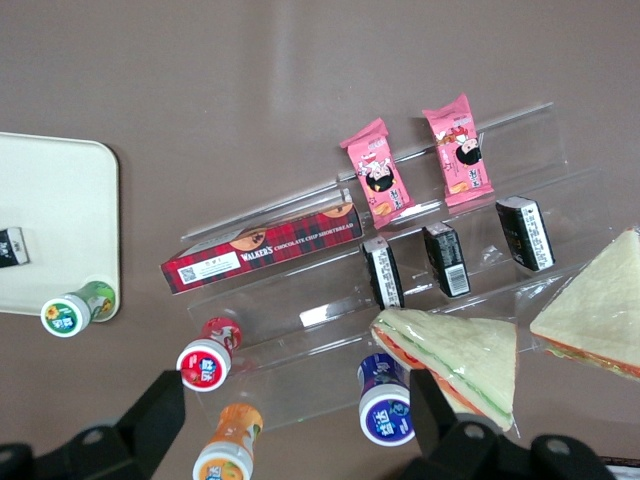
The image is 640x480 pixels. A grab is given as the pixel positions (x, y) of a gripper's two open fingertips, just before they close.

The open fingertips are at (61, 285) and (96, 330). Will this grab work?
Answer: Yes

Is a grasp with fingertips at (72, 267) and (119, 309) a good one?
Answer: No

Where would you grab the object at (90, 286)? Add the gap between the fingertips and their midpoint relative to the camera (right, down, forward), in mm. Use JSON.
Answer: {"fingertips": [[61, 286], [93, 331]], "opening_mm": 75, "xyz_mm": [-340, 94, 526]}

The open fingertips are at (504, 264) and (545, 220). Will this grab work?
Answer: Yes

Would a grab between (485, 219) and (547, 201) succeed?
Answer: Yes

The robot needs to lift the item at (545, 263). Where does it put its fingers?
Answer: [[500, 254], [546, 216]]

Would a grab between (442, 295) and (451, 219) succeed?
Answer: Yes

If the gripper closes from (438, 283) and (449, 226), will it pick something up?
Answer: No

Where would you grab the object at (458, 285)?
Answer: [[421, 265], [466, 251]]

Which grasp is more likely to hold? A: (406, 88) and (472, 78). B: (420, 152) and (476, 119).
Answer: B

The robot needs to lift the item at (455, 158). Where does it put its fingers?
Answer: [[424, 167], [480, 140]]

